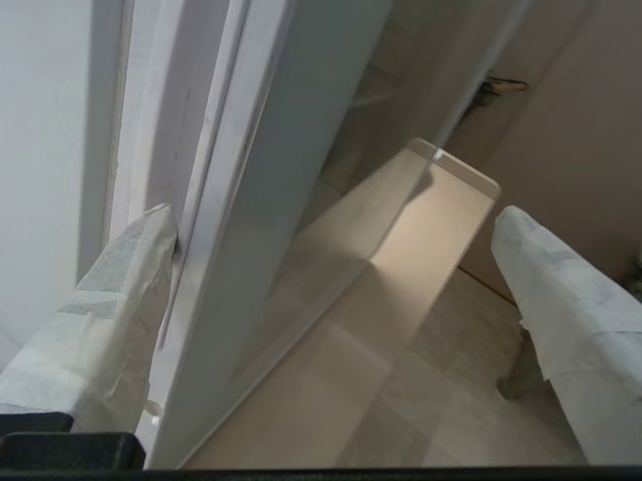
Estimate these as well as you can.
distance camera pixel (319,424)
365 mm
I'd like to know the distance between pixel (354,389) and pixel (297,449).
87 mm
Is it more than 200 mm from the camera to pixel (354,389)? (Y/N)
Y
